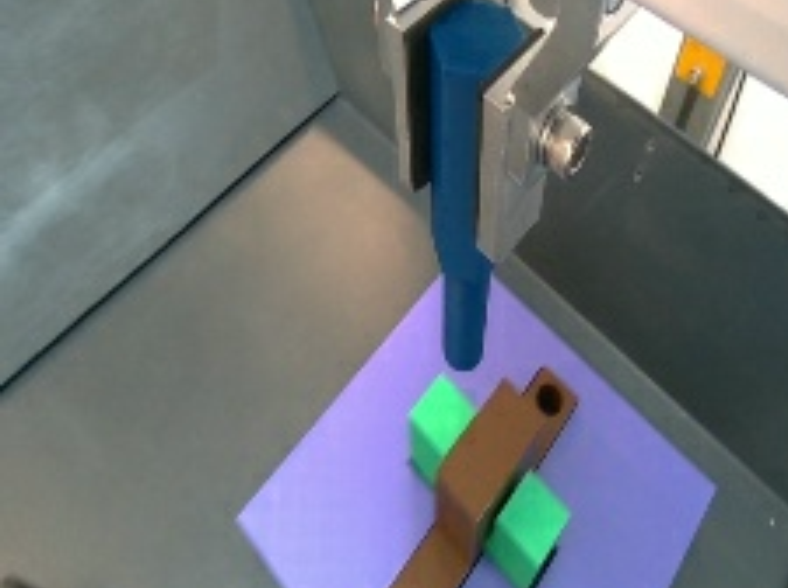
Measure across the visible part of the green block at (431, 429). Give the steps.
True span ≈ 4.8 cm
Opposite edges: (414, 459), (456, 390)
Span in the image = sqrt((456 - 414)^2 + (459 - 390)^2) = 81 px
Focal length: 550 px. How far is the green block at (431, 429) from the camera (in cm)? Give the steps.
Distance from the camera = focal length * true span / span in the image = 550 * 4.8 / 81 = 32.6 cm
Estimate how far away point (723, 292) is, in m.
0.398
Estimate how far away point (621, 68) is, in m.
0.630
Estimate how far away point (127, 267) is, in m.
0.497
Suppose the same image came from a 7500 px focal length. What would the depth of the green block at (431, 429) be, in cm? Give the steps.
Distance from the camera = focal length * true span / span in the image = 7500 * 4.8 / 81 = 444.4 cm
